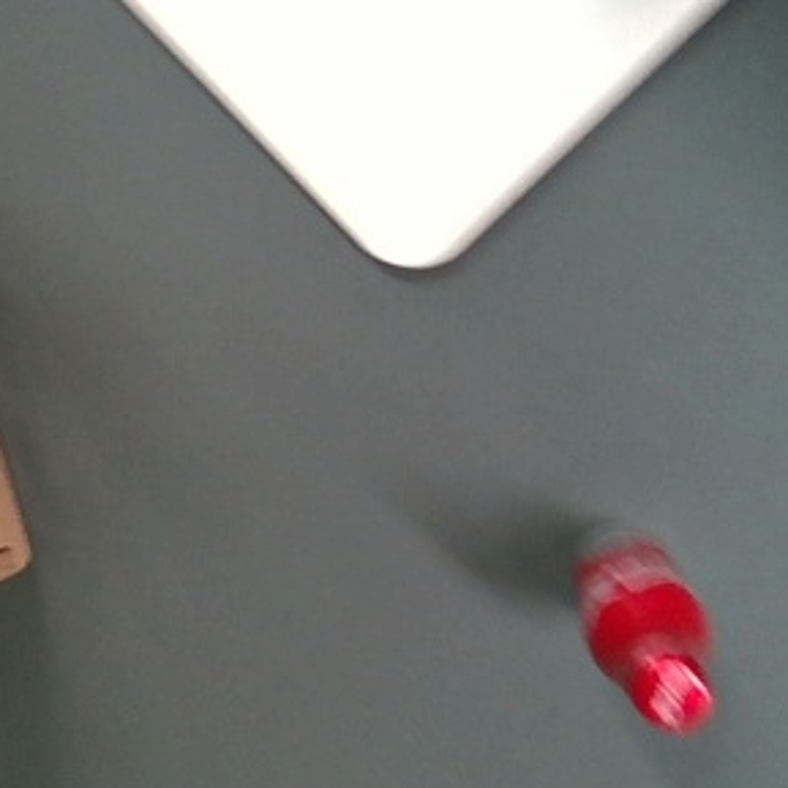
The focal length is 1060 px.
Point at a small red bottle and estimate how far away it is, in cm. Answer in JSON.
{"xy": [650, 636], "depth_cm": 42.6}
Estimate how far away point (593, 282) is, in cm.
54.8
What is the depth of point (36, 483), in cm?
64.5
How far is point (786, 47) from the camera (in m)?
0.510
